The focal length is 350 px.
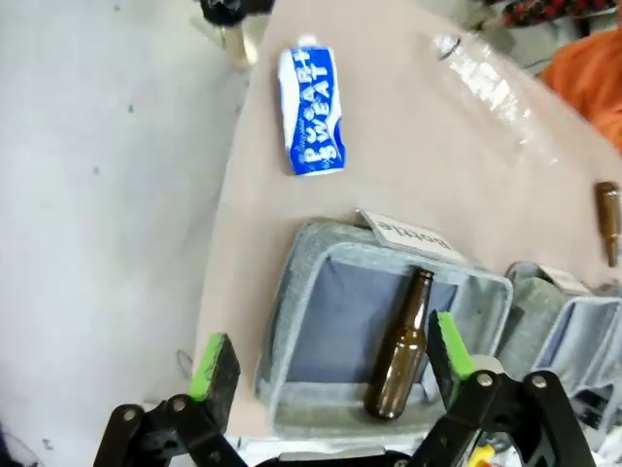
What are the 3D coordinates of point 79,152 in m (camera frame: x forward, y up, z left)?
(1.003, 0.297, 0.797)

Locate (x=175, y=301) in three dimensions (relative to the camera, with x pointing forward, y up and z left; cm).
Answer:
(120.0, -22.5, 49.2)

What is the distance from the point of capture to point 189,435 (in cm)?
8.1

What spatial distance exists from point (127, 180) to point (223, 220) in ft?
3.000

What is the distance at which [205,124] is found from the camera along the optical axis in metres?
1.123

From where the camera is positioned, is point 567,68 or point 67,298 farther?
point 67,298

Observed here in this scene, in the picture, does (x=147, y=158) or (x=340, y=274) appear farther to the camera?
(x=147, y=158)

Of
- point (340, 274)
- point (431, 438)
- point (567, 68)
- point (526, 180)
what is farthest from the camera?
point (567, 68)

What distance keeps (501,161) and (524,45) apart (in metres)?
1.669

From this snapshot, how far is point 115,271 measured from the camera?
43.88 inches

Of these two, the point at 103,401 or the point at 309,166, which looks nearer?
the point at 309,166

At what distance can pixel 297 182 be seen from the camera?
0.372 metres

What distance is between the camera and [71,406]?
112.5 centimetres

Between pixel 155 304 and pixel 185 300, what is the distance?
0.377ft

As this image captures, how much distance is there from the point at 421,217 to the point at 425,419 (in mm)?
274

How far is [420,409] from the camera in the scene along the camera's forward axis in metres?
0.456

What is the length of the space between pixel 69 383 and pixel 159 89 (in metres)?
1.200

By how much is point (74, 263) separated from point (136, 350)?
0.403 meters

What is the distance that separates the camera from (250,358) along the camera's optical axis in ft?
1.280

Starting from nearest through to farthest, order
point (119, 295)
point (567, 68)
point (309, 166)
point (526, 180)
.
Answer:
1. point (309, 166)
2. point (526, 180)
3. point (567, 68)
4. point (119, 295)

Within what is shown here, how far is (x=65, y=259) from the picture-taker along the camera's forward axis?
1.047 meters

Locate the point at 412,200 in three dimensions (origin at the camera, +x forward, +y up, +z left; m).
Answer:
(0.416, 0.046, -0.124)

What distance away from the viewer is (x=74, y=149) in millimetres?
995
